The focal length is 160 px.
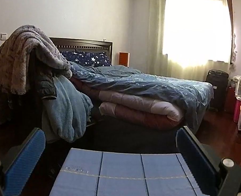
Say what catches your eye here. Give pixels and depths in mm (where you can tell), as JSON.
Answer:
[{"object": "bed", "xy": [137, 91], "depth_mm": 1002}, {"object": "bright window", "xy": [195, 28]}]

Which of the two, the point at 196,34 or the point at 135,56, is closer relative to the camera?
the point at 196,34

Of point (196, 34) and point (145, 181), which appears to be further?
point (196, 34)

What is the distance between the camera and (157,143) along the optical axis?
3.006 feet

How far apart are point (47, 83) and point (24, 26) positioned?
0.35m

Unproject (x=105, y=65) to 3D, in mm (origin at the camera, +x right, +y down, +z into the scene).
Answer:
(-259, -558, 2741)

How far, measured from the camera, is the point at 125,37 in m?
3.65

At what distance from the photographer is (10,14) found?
5.175 feet

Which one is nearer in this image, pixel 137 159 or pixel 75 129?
pixel 137 159

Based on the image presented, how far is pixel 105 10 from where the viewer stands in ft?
9.73

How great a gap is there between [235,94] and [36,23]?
3508 mm

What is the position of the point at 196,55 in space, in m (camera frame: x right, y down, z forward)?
(1.569, -0.844, 3.014)

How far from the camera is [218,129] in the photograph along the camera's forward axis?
2.05 meters

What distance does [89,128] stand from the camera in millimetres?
1121

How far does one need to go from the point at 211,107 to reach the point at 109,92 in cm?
238.4

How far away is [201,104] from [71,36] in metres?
2.25

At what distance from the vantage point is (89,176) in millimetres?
530

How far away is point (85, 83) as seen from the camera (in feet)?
4.13
